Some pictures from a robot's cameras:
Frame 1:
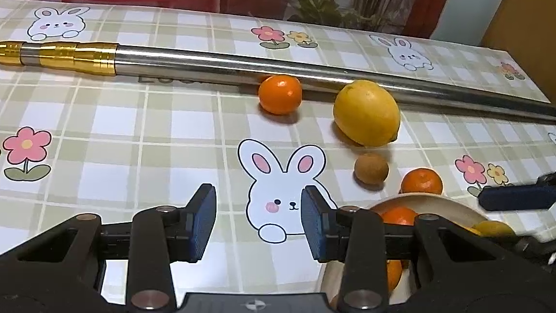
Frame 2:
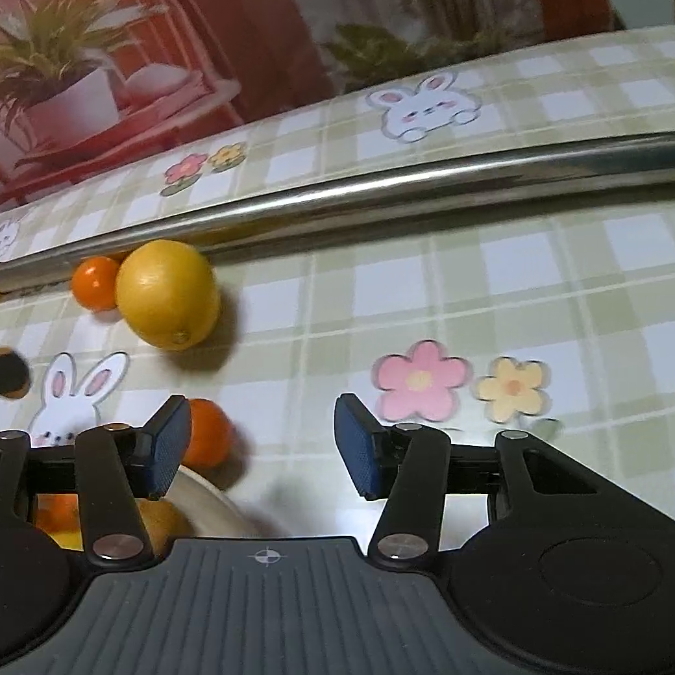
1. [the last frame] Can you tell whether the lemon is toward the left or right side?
left
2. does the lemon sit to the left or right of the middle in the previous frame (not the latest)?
right
